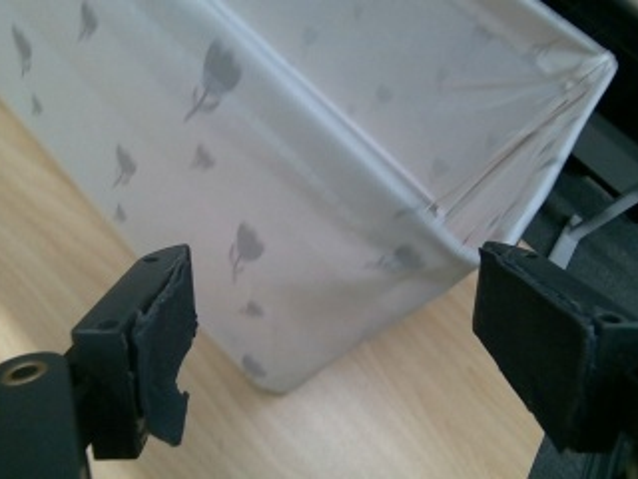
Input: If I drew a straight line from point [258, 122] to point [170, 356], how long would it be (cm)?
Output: ~10.3 centimeters
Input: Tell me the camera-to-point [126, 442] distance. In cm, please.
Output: Approximately 6.8 centimeters.
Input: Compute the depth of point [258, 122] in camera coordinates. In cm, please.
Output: Roughly 16.0 centimeters.
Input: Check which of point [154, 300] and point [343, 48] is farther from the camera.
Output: Point [343, 48] lies farther out.
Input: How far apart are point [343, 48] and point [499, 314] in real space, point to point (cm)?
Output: Roughly 39.9 centimeters.
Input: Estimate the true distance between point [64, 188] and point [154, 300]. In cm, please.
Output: About 28.2 centimeters apart.
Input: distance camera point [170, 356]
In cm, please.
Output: I'd say 8.0 centimeters.
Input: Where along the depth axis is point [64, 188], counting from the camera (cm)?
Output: 30.5 centimeters, roughly.
